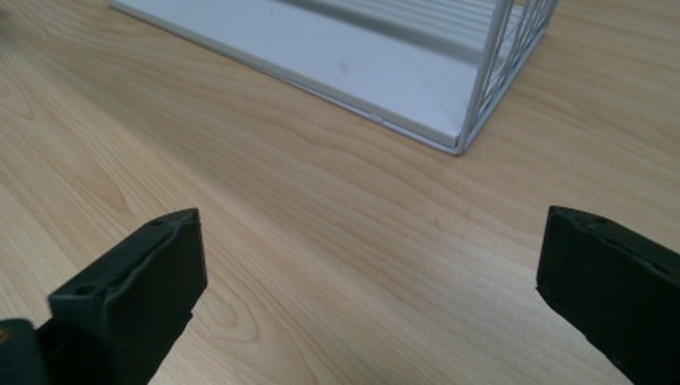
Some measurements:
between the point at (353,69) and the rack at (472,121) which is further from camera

That's the point at (353,69).

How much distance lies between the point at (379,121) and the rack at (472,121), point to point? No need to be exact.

I'd say 0.06 m.

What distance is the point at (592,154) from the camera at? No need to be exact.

0.21 m.

